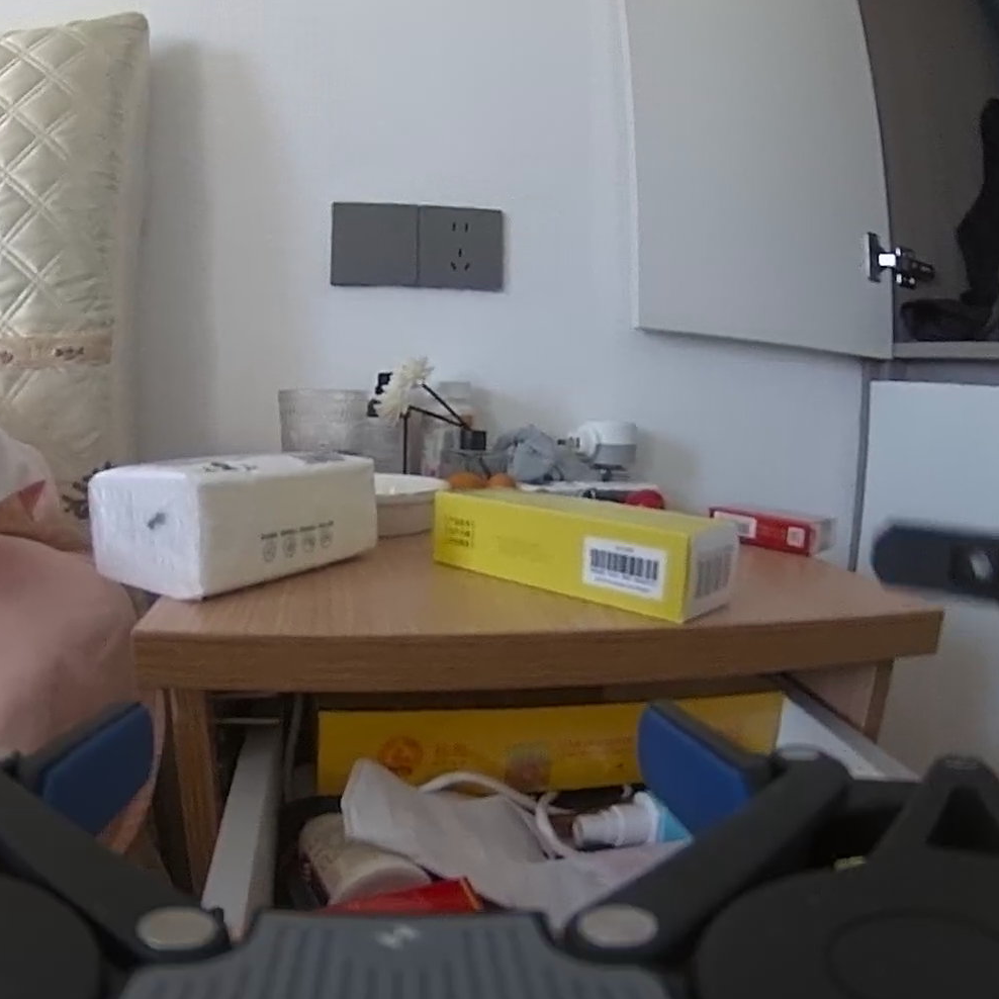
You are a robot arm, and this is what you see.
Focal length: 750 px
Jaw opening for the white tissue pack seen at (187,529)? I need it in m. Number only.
0.062
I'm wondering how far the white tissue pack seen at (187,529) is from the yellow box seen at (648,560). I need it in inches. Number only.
8.1
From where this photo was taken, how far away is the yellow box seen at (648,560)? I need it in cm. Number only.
32.0
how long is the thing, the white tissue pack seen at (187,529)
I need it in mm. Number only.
158
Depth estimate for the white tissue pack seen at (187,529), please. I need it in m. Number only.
0.328
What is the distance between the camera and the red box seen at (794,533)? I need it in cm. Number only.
46.2
